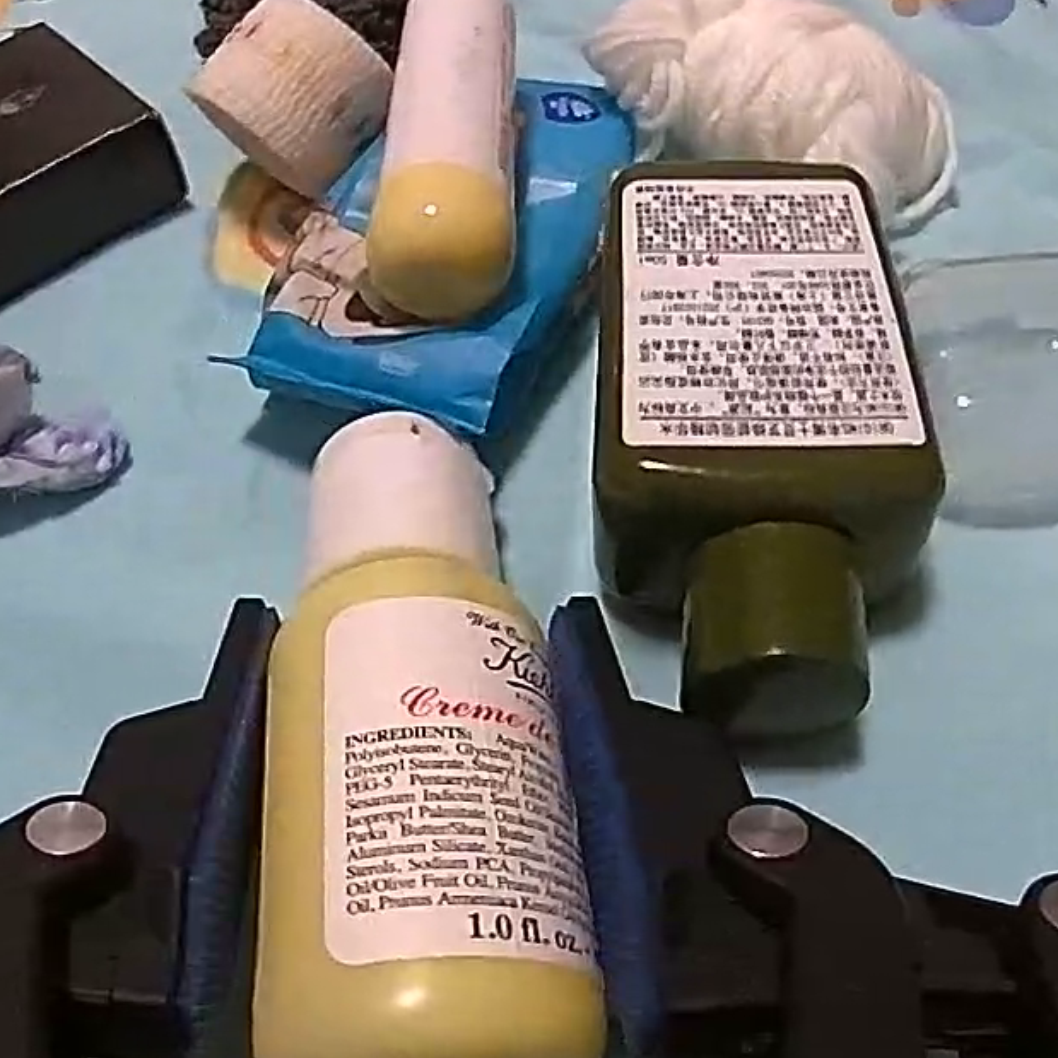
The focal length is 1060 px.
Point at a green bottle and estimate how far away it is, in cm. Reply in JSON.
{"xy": [759, 400], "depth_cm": 11.4}
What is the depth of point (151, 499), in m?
0.151
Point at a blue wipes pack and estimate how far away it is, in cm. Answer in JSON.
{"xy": [487, 359], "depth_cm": 14.6}
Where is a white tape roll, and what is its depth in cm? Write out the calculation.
Pixel: (289, 93)
Edges: (241, 152), (351, 28)
Size in pixels = sqrt((351 - 241)^2 + (152 - 28)^2) = 166 px
Actual size: about 2.9 cm
Distance = focal length * actual size / size in pixels = 1060 * 2.9 / 166 = 18.5 cm
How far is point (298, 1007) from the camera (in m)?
0.074
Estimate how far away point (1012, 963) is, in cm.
6.3
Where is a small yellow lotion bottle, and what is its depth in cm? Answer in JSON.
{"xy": [426, 828], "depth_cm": 8.2}
